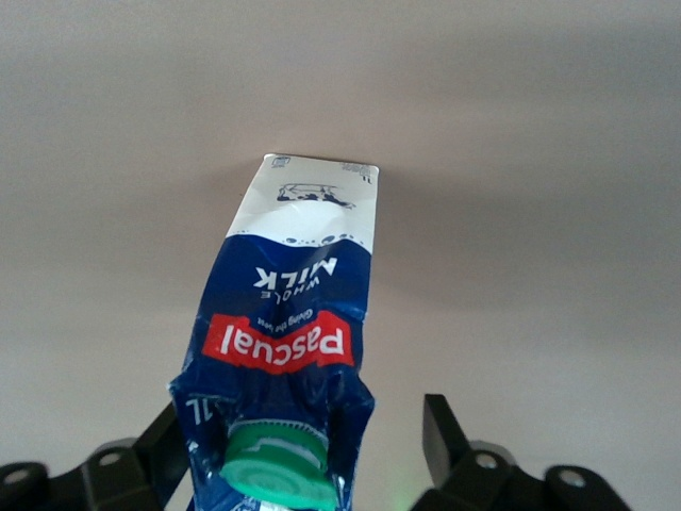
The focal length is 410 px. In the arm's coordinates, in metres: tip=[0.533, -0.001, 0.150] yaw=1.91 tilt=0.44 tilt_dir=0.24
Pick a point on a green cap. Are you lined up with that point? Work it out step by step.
Green cap: at (275, 462)
Where the gripper would land: (335, 228)
Offset right in the image ~ -0.006 m
Offset up in the image ~ 0.032 m (measured parallel to the ground, though from here the point appears below the landing spot)
Image right, in the arm's axes = (cos(yaw), sin(yaw)) = (cos(1.91), sin(1.91)) = (-0.333, 0.943)
Image up, in the arm's axes = (-sin(yaw), cos(yaw)) = (-0.943, -0.333)
Move = offset right * image right + offset up * image up = -0.006 * (-0.333, 0.943) + 0.032 * (-0.943, -0.333) = (-0.028, -0.016) m
New position = tip + move = (0.533, -0.001) + (-0.028, -0.016) = (0.505, -0.017) m
Distance to move = sqrt((-0.028)**2 + (-0.016)**2) = 0.032 m
Lined up (within 0.02 m)? 0.032 >= 0.02, so no
